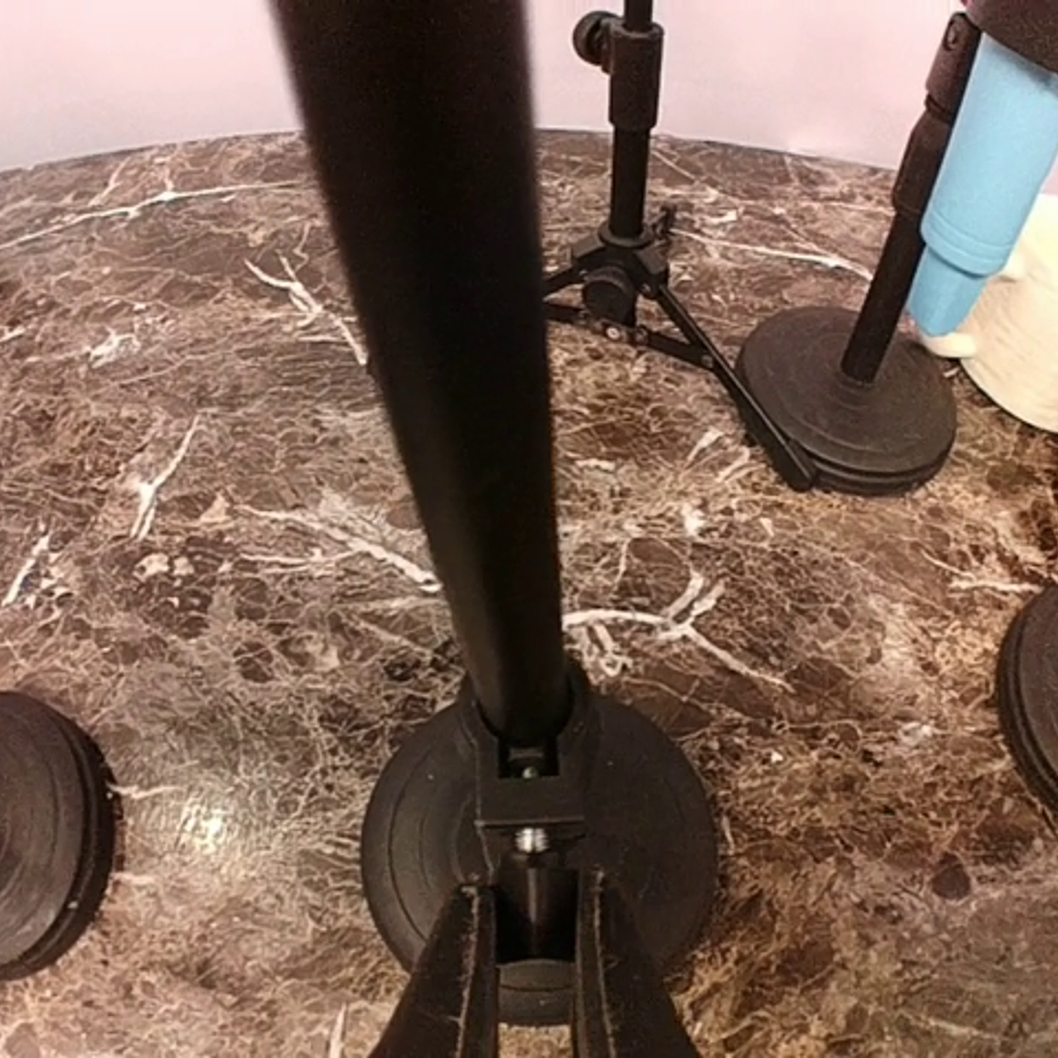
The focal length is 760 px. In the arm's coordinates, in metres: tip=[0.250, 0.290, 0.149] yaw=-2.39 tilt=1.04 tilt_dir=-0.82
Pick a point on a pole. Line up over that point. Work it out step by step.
Pole: at (411, 93)
Where the gripper would land: (533, 913)
Offset right in the picture ≈ -0.004 m
Offset up in the picture ≈ 0.025 m
Picture right, in the arm's axes = (cos(yaw), sin(yaw)) = (cos(-2.39), sin(-2.39)) = (-0.731, -0.683)
Picture up, in the arm's axes = (-sin(yaw), cos(yaw)) = (0.683, -0.731)
Move = offset right × picture right + offset up × picture up = -0.004 × (-0.731, -0.683) + 0.025 × (0.683, -0.731) = (0.020, -0.016) m
Target = tip + move = (0.250, 0.290) + (0.020, -0.016) = (0.270, 0.274) m
Length of the move = √(0.020² + (-0.016)²) = 0.026 m
Lined up before moving (within 0.02 m)? 0.026 ≥ 0.02, so no
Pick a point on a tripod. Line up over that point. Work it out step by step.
Tripod: at (618, 265)
Where the gripper would land: (533, 913)
Offset right in the picture ≈ 0.035 m
Offset up in the picture ≈ 0.249 m
Picture right, in the arm's axes = (cos(yaw), sin(yaw)) = (cos(-2.39), sin(-2.39)) = (-0.731, -0.683)
Picture up, in the arm's axes = (-sin(yaw), cos(yaw)) = (0.683, -0.731)
Move = offset right × picture right + offset up × picture up = 0.035 × (-0.731, -0.683) + 0.249 × (0.683, -0.731) = (0.144, -0.206) m
Target = tip + move = (0.250, 0.290) + (0.144, -0.206) = (0.394, 0.084) m
Length of the move = √(0.144² + (-0.206)²) = 0.251 m
Lined up before moving (within 0.02 m)? 0.251 ≥ 0.02, so no
